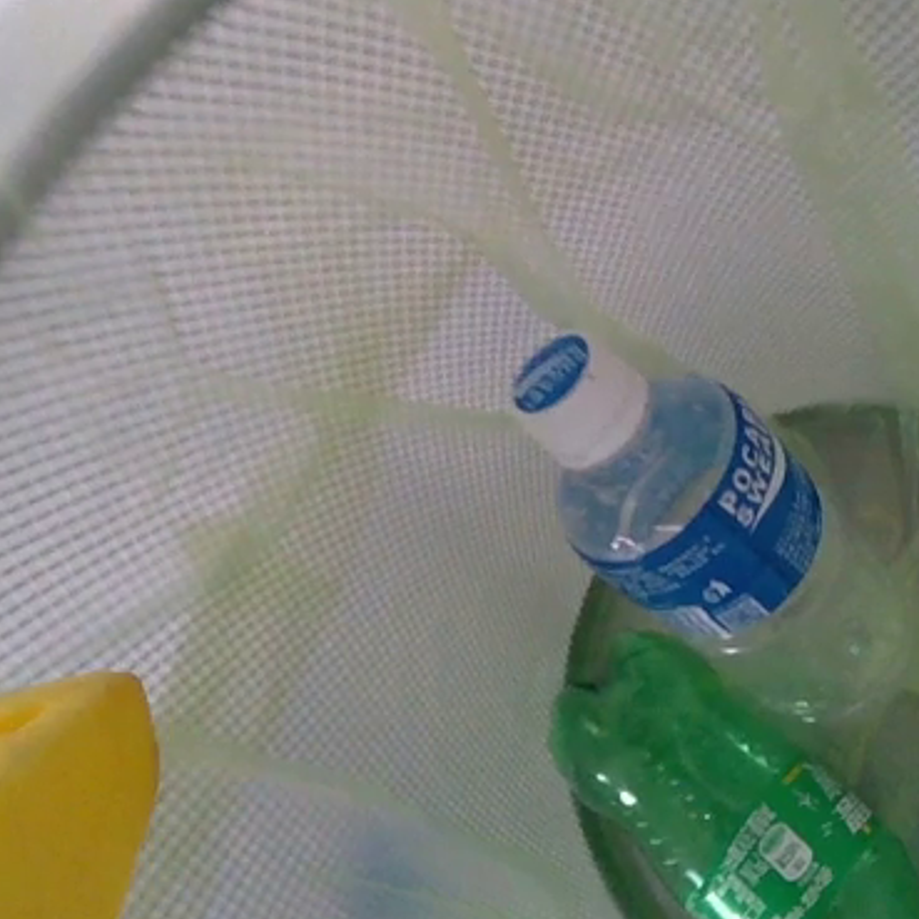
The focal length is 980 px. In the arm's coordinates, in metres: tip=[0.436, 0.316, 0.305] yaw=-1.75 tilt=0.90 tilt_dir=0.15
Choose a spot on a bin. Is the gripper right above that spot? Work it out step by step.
Bin: pixel (252, 372)
Where the gripper would land: (860, 763)
Offset right in the image ~ -0.090 m
Offset up in the image ~ 0.071 m
Image right, in the arm's axes = (cos(yaw), sin(yaw)) = (cos(-1.75), sin(-1.75)) = (-0.178, -0.984)
Image up, in the arm's axes = (-sin(yaw), cos(yaw)) = (0.984, -0.178)
Move = offset right * image right + offset up * image up = -0.090 * (-0.178, -0.984) + 0.071 * (0.984, -0.178) = (0.086, 0.076) m
Target = tip + move = (0.436, 0.316) + (0.086, 0.076) = (0.522, 0.392) m
Distance to move = sqrt(0.086**2 + 0.076**2) = 0.115 m
Lined up (within 0.02 m)? 0.115 >= 0.02, so no
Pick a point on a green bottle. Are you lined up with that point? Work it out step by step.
Green bottle: pixel (760, 825)
Where the gripper would land: (860, 763)
Offset right in the image ~ -0.027 m
Offset up in the image ~ -0.017 m
Image right, in the arm's axes = (cos(yaw), sin(yaw)) = (cos(-1.75), sin(-1.75)) = (-0.178, -0.984)
Image up, in the arm's axes = (-sin(yaw), cos(yaw)) = (0.984, -0.178)
Move = offset right * image right + offset up * image up = -0.027 * (-0.178, -0.984) + (-0.017) * (0.984, -0.178) = (-0.012, 0.030) m
Target = tip + move = (0.436, 0.316) + (-0.012, 0.030) = (0.424, 0.346) m
Distance to move = sqrt((-0.012)**2 + 0.030**2) = 0.032 m
Lined up (within 0.02 m)? 0.032 >= 0.02, so no
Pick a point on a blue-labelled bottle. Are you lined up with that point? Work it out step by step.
Blue-labelled bottle: pixel (711, 496)
Where the gripper would land: (860, 763)
Offset right in the image ~ -0.018 m
Offset up in the image ~ 0.063 m
Image right, in the arm's axes = (cos(yaw), sin(yaw)) = (cos(-1.75), sin(-1.75)) = (-0.178, -0.984)
Image up, in the arm's axes = (-sin(yaw), cos(yaw)) = (0.984, -0.178)
Move = offset right * image right + offset up * image up = -0.018 * (-0.178, -0.984) + 0.063 * (0.984, -0.178) = (0.065, 0.006) m
Target = tip + move = (0.436, 0.316) + (0.065, 0.006) = (0.501, 0.322) m
Distance to move = sqrt(0.065**2 + 0.006**2) = 0.065 m
Lined up (within 0.02 m)? 0.065 >= 0.02, so no
